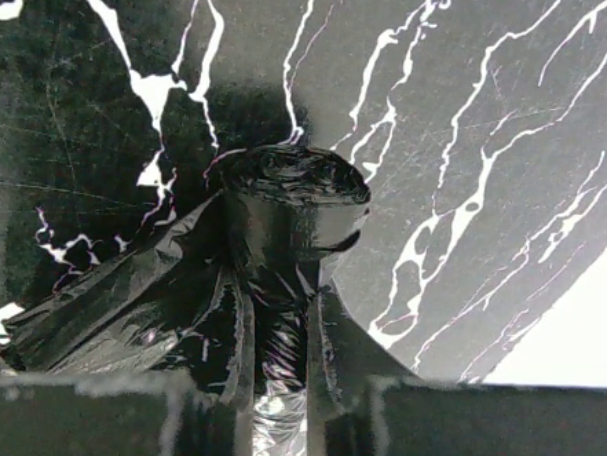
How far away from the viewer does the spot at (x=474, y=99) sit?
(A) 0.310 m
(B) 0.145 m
(B) 0.145 m

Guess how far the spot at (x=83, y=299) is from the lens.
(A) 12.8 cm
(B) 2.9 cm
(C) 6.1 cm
(A) 12.8 cm

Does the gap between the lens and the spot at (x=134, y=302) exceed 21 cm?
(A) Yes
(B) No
(B) No

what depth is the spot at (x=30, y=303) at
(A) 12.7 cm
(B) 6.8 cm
(A) 12.7 cm

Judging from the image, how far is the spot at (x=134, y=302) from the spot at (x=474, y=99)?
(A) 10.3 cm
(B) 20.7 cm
(A) 10.3 cm

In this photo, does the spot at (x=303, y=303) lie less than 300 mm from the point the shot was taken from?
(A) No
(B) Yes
(B) Yes

